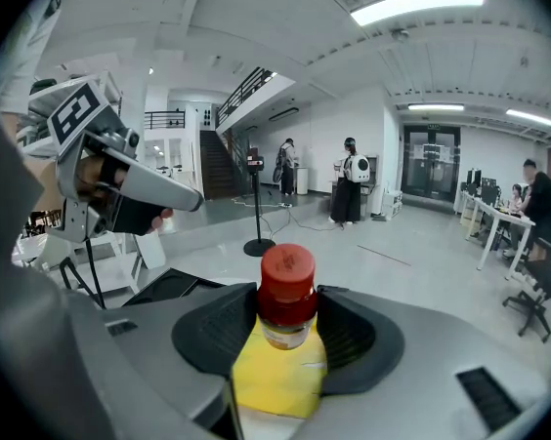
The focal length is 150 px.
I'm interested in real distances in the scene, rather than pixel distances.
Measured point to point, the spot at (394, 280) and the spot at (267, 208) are 2.2 metres apart.
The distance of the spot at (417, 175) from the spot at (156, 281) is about 5.8 metres.
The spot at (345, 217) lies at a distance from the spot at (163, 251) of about 2.9 metres.
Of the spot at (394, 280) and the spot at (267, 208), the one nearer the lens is the spot at (394, 280).
